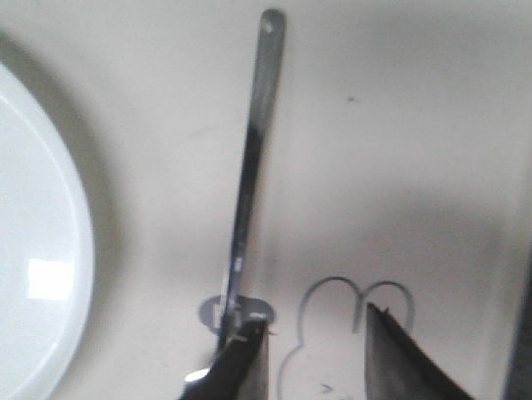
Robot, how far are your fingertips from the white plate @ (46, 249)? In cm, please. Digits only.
13.6
